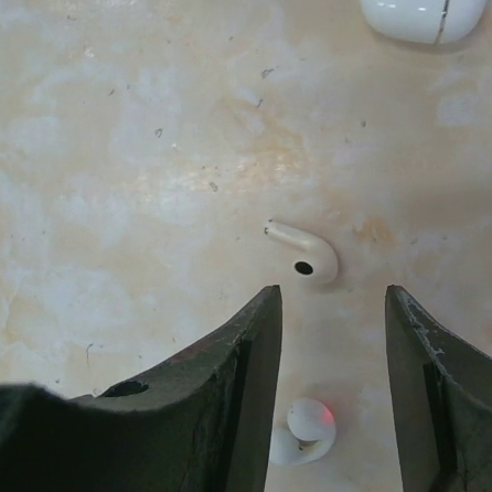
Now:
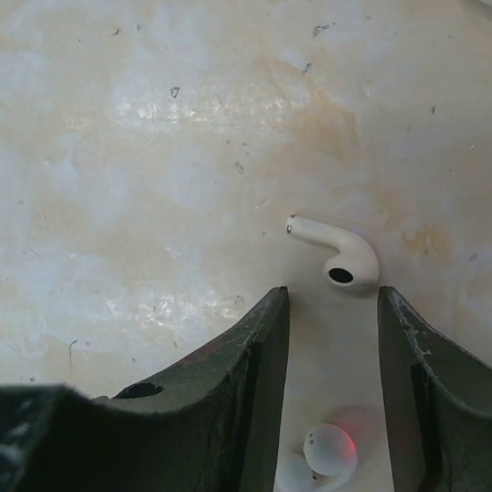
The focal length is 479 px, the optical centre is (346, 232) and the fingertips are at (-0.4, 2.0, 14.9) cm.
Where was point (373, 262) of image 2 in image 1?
[330, 254]
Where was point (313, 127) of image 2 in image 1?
[270, 148]
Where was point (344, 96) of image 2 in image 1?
[291, 121]
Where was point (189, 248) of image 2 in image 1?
[179, 257]
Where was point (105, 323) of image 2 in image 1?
[114, 327]
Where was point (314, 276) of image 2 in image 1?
[283, 270]
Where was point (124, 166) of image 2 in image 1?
[122, 194]
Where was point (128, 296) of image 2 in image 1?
[132, 302]
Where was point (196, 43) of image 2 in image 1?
[173, 94]
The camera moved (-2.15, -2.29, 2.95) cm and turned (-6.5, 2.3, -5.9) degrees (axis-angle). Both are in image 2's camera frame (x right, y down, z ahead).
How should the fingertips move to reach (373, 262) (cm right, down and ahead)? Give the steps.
Match in image 1: (330, 254)
Lens distortion: small
With the camera's turn undone = (330, 254) rotated by (6.5, -2.3, 5.9) degrees = (311, 197)
Shift in y = 197 - 262 = -65 px
Pixels from centre = 197 - 232 = -35 px
Depth = (focal length * move down - pixels from centre * move ahead) / shift = (479 * (-2.29) - (-35) * 2.95) / (-65) = (-1096.91 - (-103.25)) / (-65) = -993.66 / (-65) = 15.3 cm
Right of the camera = (x - centre x) * depth / focal length = (373 - 346) * 15.3 / 479 = 0.9 cm
Down from the camera = (y - centre y) * depth / focal length = (262 - 232) * 15.3 / 479 = 1.0 cm
Offset = (right, down, depth) - fingertips = (0.9, 1.0, 15.3) - (-0.4, 2.0, 14.9) = (1.3, -1.0, 0.4) cm
Between the fingers? maybe
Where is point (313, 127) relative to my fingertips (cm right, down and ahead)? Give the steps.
Match in image 1: (270, 148)
Lens distortion: small
With the camera's turn undone = (270, 148) rotated by (6.5, -2.3, 5.9) degrees = (260, 81)
Shift in x = 260 - 313 = -53 px
Pixels from centre = 260 - 346 = -86 px
Depth = (focal length * move right - pixels from centre * move ahead) / shift = (479 * (-2.15) - (-86) * 2.95) / (-53) = (-1029.85 - (-253.7)) / (-53) = -776.15 / (-53) = 14.6 cm
Right of the camera = (x - centre x) * depth / focal length = (313 - 346) * 14.6 / 479 = -1.0 cm
Down from the camera = (y - centre y) * depth / focal length = (127 - 232) * 14.6 / 479 = -3.2 cm
Offset = (right, down, depth) - fingertips = (-1.0, -3.2, 14.6) - (-0.4, 2.0, 14.9) = (-0.6, -5.2, -0.3) cm
Between the fingers? no
